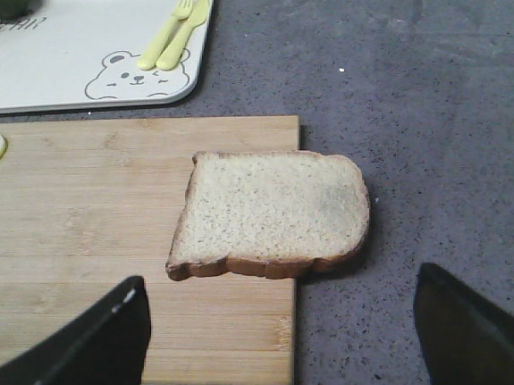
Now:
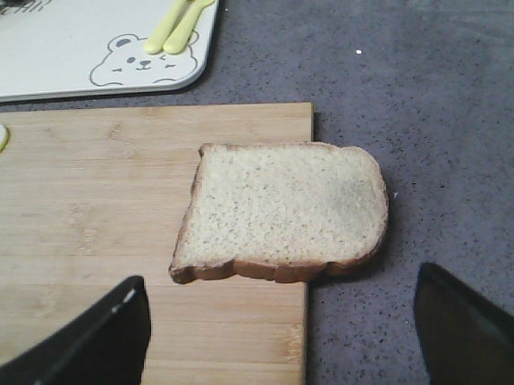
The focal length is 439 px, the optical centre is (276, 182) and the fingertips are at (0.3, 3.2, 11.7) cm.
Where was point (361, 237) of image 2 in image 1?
[345, 236]
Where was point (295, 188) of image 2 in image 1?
[284, 192]
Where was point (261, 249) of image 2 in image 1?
[252, 247]
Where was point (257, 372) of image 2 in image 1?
[248, 359]
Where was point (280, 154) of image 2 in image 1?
[269, 161]
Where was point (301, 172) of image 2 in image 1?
[289, 178]
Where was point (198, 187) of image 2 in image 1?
[193, 191]
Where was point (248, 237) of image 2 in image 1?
[241, 236]
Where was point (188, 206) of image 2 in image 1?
[183, 209]
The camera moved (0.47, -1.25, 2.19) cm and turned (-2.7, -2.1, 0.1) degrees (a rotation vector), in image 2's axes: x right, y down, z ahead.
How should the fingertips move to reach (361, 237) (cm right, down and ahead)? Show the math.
Same point in image 1: (345, 236)
Lens distortion: small
Without the rotation = (345, 236) rotated by (2.7, 2.1, -0.1) degrees = (361, 215)
Disparity in y = 215 − 237 = -22 px
Pixels from centre = 215 − 182 = 33 px
Depth = (focal length × move down − pixels from centre × move ahead) / disparity = (439 × (-1.25) − 33 × 2.19) / (-22) = (-548.75 − 72.27) / (-22) = -621.02 / (-22) = 28.2 cm
Right of the camera = (x − centre x) × depth / focal length = (361 − 276) × 28.2 / 439 = 5.5 cm
Down from the camera = (y − centre y) × depth / focal length = (237 − 182) × 28.2 / 439 = 3.5 cm
From the fingertips = (right, down, depth) − fingertips = (5.5, 3.5, 28.2) − (0.3, 3.2, 11.7) = (5.2, 0.3, 16.5) cm
Between the fingers? no
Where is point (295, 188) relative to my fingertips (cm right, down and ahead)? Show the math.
Same point in image 1: (284, 192)
Lens distortion: small
Without the rotation = (284, 192) rotated by (2.7, 2.1, -0.1) degrees = (300, 171)
Disparity in y = 171 − 188 = -17 px
Pixels from centre = 171 − 182 = -11 px
Depth = (focal length × move down − pixels from centre × move ahead) / disparity = (439 × (-1.25) − (-11) × 2.19) / (-17) = (-548.75 − (-24.09)) / (-17) = -524.66 / (-17) = 30.9 cm
Right of the camera = (x − centre x) × depth / focal length = (295 − 276) × 30.9 / 439 = 1.3 cm
Down from the camera = (y − centre y) × depth / focal length = (188 − 182) × 30.9 / 439 = 0.4 cm
From the fingertips = (right, down, depth) − fingertips = (1.3, 0.4, 30.9) − (0.3, 3.2, 11.7) = (1.0, -2.8, 19.2) cm
Between the fingers? no
